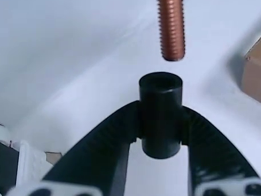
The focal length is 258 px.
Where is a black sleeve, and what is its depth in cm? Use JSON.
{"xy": [160, 108], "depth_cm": 12.7}
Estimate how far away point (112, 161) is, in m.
0.095
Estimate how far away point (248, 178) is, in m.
0.085
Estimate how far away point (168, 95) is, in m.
0.124
